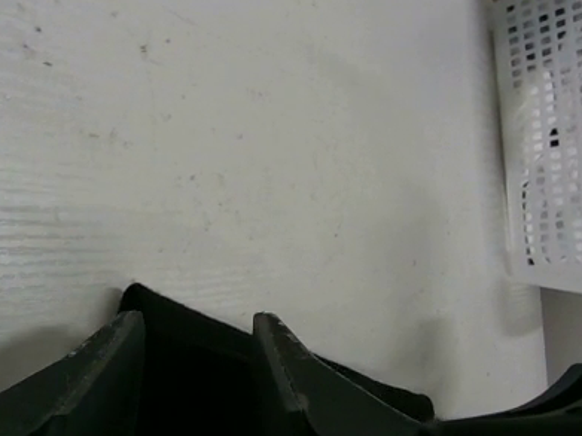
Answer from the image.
(1) Distance of the point at (73, 110) from the lens?
Solution: 15.7 centimeters
(2) Can you tell how far the point at (496, 229) is from the camera?
Solution: 55.2 centimeters
(3) Tell me the distance from the viewpoint to the point at (72, 174).
Solution: 15.3 centimeters
(4) Identify whichever of the point at (533, 142) and the point at (375, 305) lies farther from the camera.
Solution: the point at (533, 142)
(5) Which has more distance from the camera: the point at (506, 134) or the point at (363, 342)?
Solution: the point at (506, 134)
(6) Tell me how far it is between the point at (496, 229) and the point at (533, 142).
Solution: 9.1 centimeters
